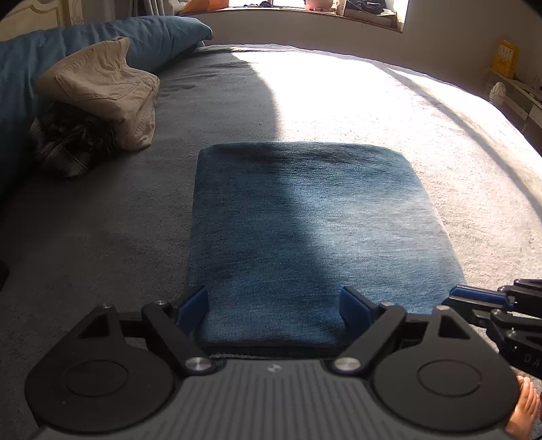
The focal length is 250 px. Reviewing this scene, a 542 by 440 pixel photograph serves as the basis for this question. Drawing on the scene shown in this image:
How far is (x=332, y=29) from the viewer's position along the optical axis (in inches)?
41.68

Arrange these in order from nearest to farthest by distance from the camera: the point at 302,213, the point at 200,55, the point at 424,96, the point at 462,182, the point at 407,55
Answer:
the point at 302,213
the point at 462,182
the point at 424,96
the point at 200,55
the point at 407,55

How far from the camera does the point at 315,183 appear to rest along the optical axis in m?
0.21

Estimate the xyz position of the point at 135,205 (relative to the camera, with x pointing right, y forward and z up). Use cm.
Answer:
(-14.7, 24.2, 2.8)

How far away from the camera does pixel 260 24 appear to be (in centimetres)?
107.0

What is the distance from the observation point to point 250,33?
110.7 centimetres

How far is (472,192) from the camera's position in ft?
0.94

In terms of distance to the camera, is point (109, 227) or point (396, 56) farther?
point (396, 56)

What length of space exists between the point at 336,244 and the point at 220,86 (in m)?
0.43

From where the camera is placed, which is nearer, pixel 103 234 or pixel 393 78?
pixel 103 234

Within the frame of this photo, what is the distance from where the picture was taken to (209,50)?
651 mm

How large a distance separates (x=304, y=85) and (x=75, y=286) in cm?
51.9

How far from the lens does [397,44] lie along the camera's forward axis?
3.432ft

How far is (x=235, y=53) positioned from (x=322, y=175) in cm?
66.4

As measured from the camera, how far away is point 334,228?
19.3 cm

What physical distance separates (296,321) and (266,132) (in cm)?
26.4

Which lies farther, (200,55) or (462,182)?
(200,55)

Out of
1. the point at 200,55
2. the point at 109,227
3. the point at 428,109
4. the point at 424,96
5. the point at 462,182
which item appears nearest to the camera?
the point at 109,227

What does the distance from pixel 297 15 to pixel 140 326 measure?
157.2 cm

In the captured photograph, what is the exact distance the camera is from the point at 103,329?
0.07 meters

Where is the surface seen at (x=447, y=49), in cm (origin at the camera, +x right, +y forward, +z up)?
(107.7, 96.3, 112.8)

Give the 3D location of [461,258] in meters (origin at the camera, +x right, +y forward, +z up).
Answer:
(0.205, 0.219, -0.028)

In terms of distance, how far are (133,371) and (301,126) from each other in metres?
0.36
